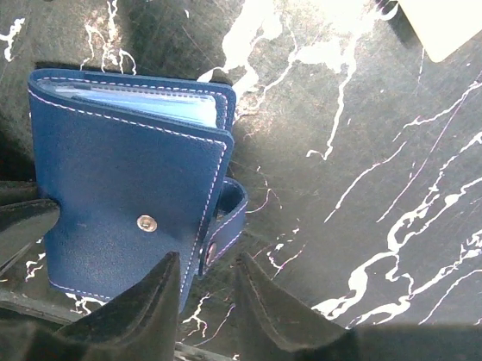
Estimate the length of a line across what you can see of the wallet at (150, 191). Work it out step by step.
Physical size ≈ 9.0 cm
Edges: (37, 181), (246, 200)
Apparent size = √((246 − 37)² + (200 − 181)²) = 210 px
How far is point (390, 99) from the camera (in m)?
0.157
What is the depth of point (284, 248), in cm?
20.7
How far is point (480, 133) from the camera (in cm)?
17.2
